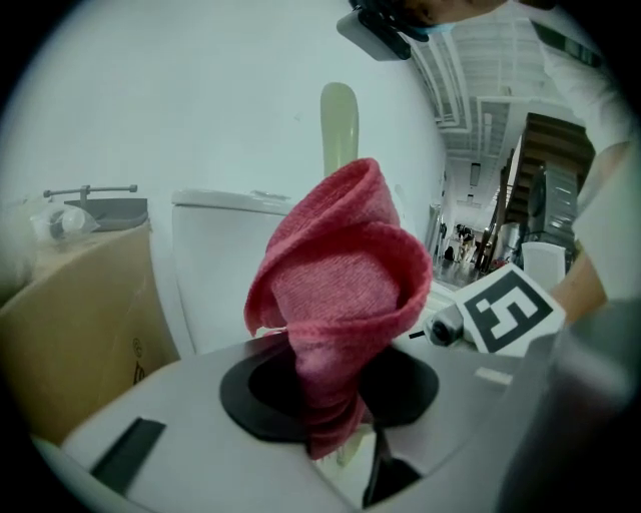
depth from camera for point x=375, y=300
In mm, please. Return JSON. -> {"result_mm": 66}
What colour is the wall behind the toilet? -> White
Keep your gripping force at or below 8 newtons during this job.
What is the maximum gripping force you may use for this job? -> The maximum gripping force is 8 newtons.
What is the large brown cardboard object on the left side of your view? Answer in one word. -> Box
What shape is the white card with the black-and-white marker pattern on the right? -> Roughly square
